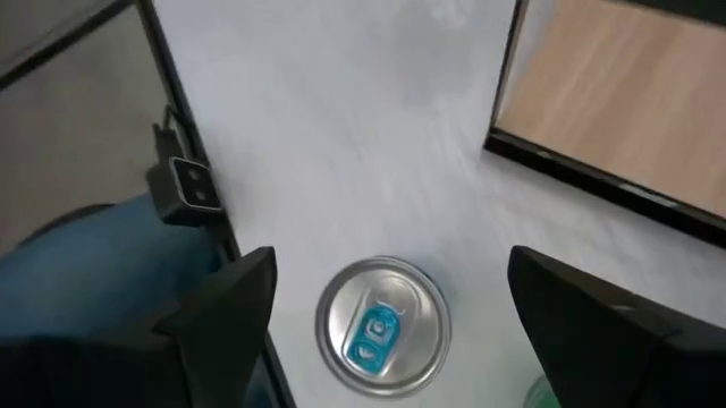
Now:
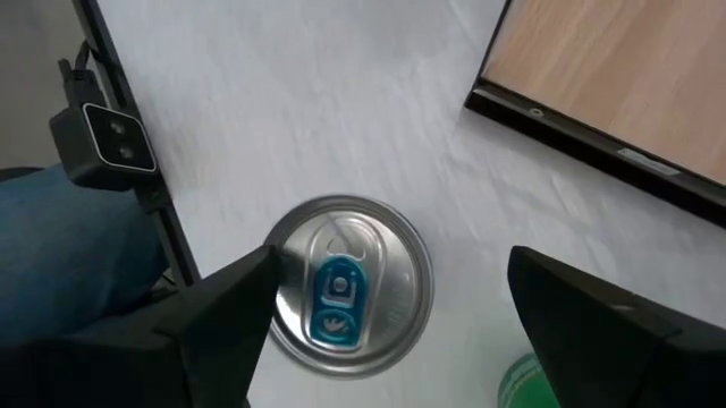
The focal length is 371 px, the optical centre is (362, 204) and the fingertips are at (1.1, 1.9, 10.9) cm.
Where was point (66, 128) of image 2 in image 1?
[158, 179]
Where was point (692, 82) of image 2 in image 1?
[682, 125]
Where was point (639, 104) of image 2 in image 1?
[635, 145]
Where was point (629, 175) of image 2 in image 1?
[636, 205]
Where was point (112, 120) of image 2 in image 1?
[190, 169]
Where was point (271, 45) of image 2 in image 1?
[316, 100]
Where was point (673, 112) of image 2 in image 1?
[666, 152]
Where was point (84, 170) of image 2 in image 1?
[170, 211]
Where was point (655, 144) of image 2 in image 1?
[651, 180]
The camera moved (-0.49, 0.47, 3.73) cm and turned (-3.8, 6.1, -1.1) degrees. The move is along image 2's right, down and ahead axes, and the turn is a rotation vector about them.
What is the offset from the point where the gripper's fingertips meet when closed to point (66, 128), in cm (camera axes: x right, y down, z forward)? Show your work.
Match in image 1: (158, 179)
Lens distortion: small
Corrected for the turn = (158, 179) rotated by (3.8, -6.1, 1.1) degrees = (102, 147)
Parallax in x = 102 − 66 = 36 px
Pixels from centre = 102 − 362 = -260 px
Depth = (focal length × move right − pixels from centre × move ahead) / parallax = (371 × (-0.49) − (-260) × 3.73) / 36 = (-181.79 − (-969.8)) / 36 = 788.01 / 36 = 21.9 cm
Right of the camera ≈ -17.7 cm
Down from the camera ≈ -4.5 cm
Offset = (right, down, depth) − fingertips = (-17.7, -4.5, 21.9) − (1.1, 1.9, 10.9) = (-18.8, -6.4, 11.0) cm
Would closing now pinch that exact spot? no
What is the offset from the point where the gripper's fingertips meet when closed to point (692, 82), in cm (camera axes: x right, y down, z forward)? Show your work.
Match in image 1: (682, 125)
Lens distortion: small
Corrected for the turn = (682, 125) rotated by (3.8, -6.1, 1.1) degrees = (624, 112)
Parallax in x = 624 − 692 = -68 px
Pixels from centre = 624 − 362 = 262 px
Depth = (focal length × move right − pixels from centre × move ahead) / parallax = (371 × (-0.49) − 262 × 3.73) / (-68) = (-181.79 − 977.26) / (-68) = -1159.05 / (-68) = 17.0 cm
Right of the camera ≈ 15.3 cm
Down from the camera ≈ -5.7 cm
Offset = (right, down, depth) − fingertips = (15.3, -5.7, 17.0) − (1.1, 1.9, 10.9) = (14.2, -7.6, 6.1) cm
Would closing now pinch that exact spot? no
